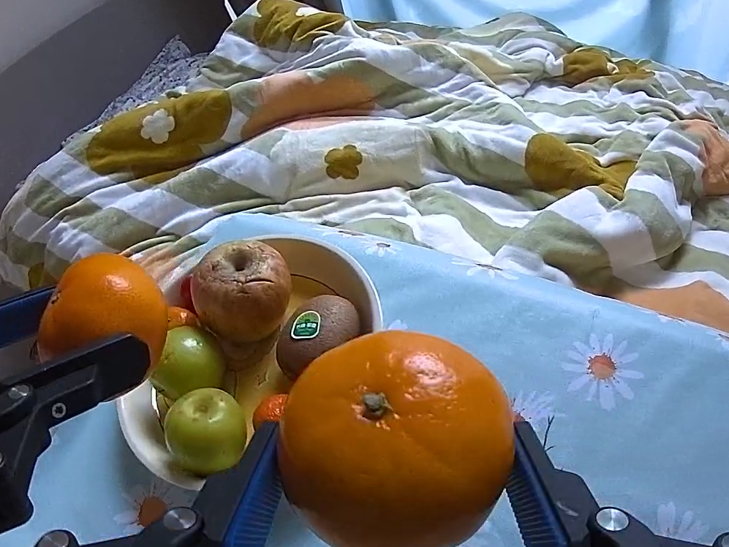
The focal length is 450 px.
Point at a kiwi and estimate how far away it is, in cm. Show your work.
Position in the image: (323, 322)
Edge pixels: (276, 356), (352, 304)
Size in the image = sqrt((352 - 276)^2 + (356 - 304)^2) = 92 px
Physical size ≈ 5.8 cm
Depth = focal length * physical size / size in the image = 450 * 5.8 / 92 = 28.4 cm
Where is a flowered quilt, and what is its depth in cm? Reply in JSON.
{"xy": [506, 143], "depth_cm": 65.0}
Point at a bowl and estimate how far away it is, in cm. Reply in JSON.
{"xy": [323, 269], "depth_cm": 33.0}
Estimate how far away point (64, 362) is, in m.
0.108
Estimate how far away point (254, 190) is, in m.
0.742
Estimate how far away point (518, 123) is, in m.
0.662
